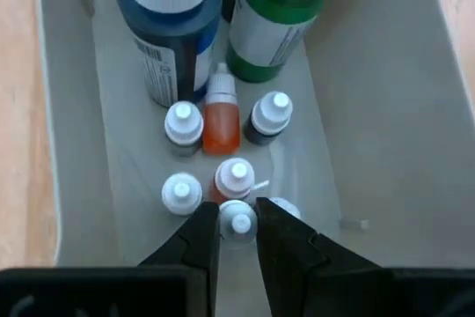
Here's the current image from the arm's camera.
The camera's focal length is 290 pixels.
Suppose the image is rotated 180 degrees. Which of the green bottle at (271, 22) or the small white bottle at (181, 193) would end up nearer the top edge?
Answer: The small white bottle
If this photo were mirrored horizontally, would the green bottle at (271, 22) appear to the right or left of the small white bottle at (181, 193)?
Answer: Left
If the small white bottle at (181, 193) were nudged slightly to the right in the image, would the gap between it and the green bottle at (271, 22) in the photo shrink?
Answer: Yes
